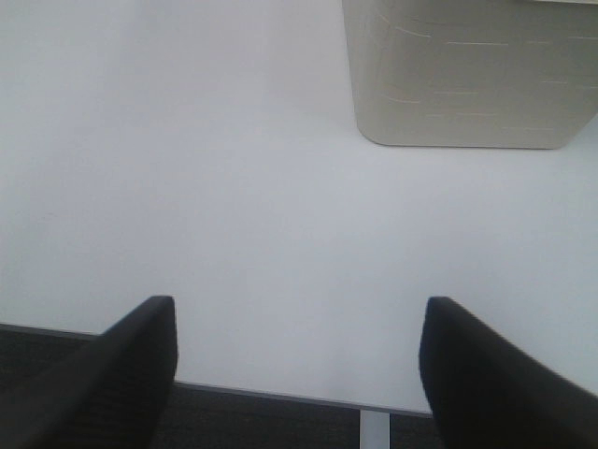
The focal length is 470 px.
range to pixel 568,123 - 42.2 centimetres
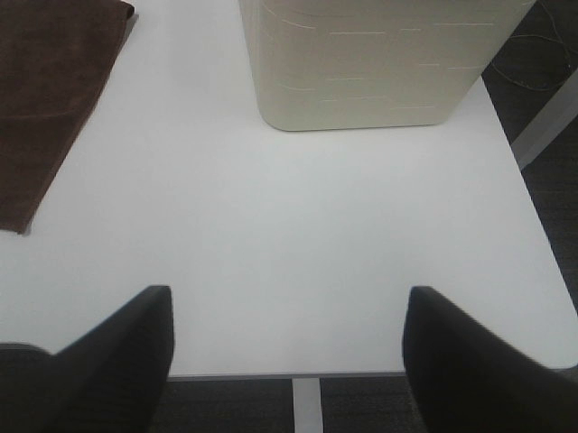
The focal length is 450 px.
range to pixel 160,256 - 37.1 centimetres
